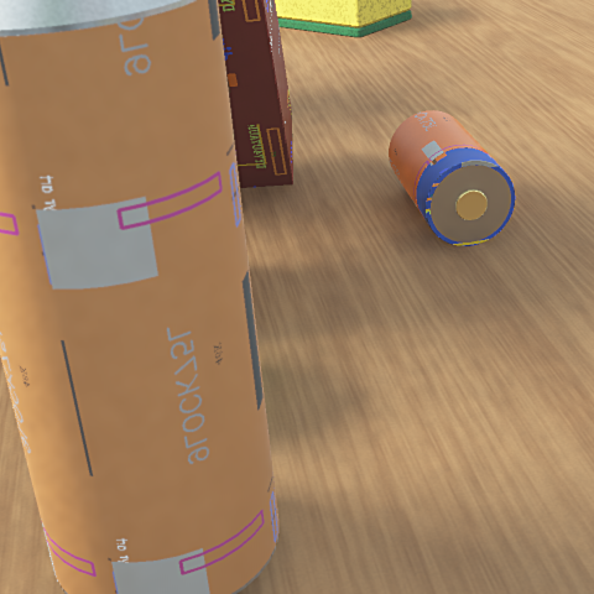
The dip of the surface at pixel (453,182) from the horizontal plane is 90 degrees.
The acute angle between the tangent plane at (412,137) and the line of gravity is 50 degrees.
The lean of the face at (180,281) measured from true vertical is 0 degrees.
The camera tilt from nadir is 63 degrees.
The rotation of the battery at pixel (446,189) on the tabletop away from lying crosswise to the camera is 82 degrees.
